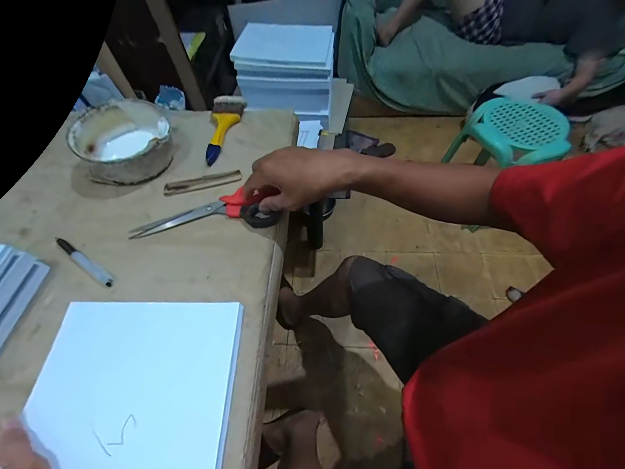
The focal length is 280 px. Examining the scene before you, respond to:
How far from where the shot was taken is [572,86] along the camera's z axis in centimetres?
120.3

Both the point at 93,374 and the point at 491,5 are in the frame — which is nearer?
the point at 93,374

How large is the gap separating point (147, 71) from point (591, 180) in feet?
3.282

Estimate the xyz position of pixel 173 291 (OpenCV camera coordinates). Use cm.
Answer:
(-18.5, 7.6, 37.6)

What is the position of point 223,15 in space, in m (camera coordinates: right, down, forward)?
(-0.331, -0.812, 1.050)

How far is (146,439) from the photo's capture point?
29.1 centimetres

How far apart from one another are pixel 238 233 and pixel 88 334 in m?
0.213

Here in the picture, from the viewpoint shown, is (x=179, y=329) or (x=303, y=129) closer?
(x=179, y=329)

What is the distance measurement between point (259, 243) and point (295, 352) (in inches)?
27.51

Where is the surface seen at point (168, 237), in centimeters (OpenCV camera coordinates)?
(-21.2, 0.5, 41.8)

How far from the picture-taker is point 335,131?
92.8 centimetres

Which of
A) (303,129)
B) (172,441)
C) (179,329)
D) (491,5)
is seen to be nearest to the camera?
(172,441)

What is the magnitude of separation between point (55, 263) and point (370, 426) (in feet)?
2.945

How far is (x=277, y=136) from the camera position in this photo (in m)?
0.509

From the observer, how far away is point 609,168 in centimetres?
25.1

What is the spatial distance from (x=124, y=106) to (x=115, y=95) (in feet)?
1.073

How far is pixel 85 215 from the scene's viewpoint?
1.443 ft

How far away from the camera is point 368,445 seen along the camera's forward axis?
84.2cm

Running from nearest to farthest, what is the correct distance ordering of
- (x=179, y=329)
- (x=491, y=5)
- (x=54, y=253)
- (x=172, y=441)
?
(x=172, y=441)
(x=179, y=329)
(x=54, y=253)
(x=491, y=5)

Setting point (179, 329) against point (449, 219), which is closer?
point (179, 329)

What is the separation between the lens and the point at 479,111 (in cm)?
97.9

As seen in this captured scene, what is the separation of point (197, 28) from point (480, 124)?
101.3cm

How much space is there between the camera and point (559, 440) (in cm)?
25.4
